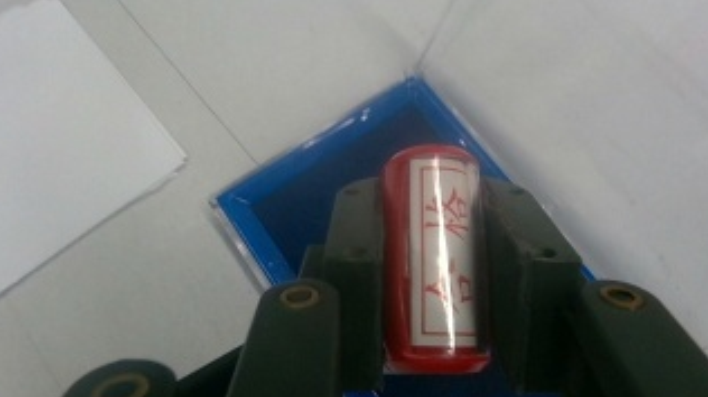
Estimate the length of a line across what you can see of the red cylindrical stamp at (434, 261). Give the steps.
Physical size ≈ 4.2 cm
Opposite edges: (431, 146), (437, 372)
Apparent size = sqrt((437 - 431)^2 + (372 - 146)^2) = 226 px
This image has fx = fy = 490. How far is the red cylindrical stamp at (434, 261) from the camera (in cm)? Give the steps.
Depth = focal length * physical size / apparent size = 490 * 4.2 / 226 = 9.1 cm
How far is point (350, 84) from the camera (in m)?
0.192
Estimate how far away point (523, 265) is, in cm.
7.3
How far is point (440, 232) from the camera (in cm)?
8.9
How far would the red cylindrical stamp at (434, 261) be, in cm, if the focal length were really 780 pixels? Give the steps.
Depth = focal length * physical size / apparent size = 780 * 4.2 / 226 = 14.5 cm
